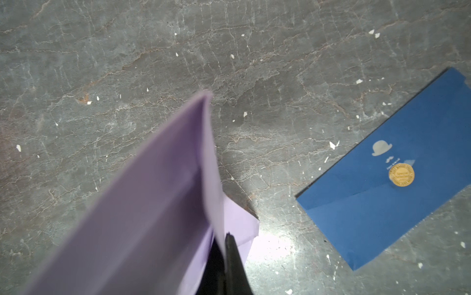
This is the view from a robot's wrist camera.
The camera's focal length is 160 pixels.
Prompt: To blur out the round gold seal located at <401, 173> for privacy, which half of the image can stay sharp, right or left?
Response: left

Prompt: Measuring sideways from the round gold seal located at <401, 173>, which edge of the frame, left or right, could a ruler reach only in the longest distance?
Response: left

